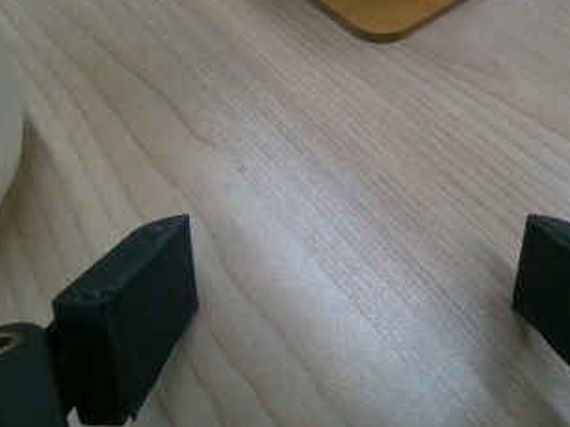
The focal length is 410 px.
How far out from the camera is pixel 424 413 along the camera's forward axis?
86mm

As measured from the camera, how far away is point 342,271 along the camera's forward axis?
0.10 m

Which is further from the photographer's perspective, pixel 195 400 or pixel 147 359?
pixel 195 400

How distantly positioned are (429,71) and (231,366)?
4.41 inches

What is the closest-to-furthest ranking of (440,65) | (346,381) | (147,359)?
1. (147,359)
2. (346,381)
3. (440,65)

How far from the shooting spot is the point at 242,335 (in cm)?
9.8

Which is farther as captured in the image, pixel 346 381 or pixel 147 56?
pixel 147 56

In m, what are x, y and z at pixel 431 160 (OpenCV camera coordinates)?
(0.044, -0.016, 0.117)

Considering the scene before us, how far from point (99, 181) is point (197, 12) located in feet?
0.26

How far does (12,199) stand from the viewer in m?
0.12

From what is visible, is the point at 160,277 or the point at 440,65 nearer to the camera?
the point at 160,277

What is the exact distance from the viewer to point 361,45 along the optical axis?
143 mm

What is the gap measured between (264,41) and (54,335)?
11.9 centimetres

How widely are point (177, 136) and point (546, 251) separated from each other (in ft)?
0.35

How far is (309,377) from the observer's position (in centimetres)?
9.2

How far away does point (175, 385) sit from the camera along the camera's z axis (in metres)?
0.09

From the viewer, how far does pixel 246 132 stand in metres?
0.13

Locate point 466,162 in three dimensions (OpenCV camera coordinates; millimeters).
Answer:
(54, -15, 116)

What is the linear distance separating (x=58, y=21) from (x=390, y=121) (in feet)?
0.44

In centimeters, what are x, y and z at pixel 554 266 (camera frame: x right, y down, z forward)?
(5.1, 1.0, 7.2)

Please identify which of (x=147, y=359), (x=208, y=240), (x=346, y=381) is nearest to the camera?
(x=147, y=359)

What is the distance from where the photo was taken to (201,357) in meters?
0.10

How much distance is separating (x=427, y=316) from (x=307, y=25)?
0.11m
